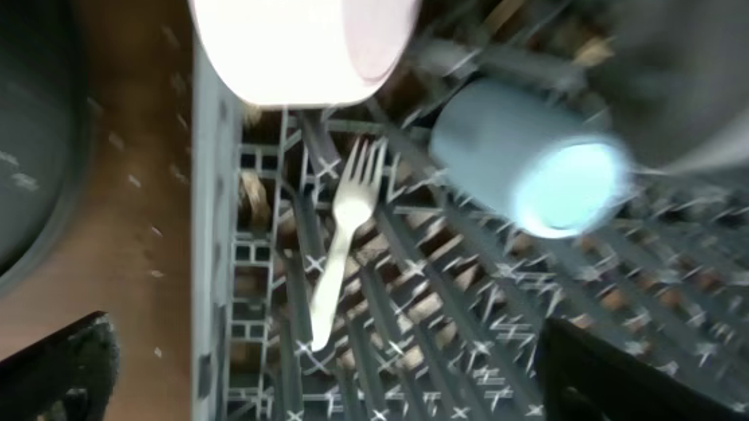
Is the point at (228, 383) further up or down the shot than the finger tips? down
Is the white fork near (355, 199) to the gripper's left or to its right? right
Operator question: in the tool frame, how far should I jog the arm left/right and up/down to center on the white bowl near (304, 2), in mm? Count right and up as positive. [-6, 64]
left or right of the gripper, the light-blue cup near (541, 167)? right
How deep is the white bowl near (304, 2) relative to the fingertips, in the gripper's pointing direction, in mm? 86
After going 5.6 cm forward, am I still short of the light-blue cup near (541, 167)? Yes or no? yes
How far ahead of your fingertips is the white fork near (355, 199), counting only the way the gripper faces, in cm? 17.7
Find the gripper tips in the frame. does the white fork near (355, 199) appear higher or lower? higher
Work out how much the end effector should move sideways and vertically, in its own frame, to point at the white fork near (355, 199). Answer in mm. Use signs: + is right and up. [21, -58]
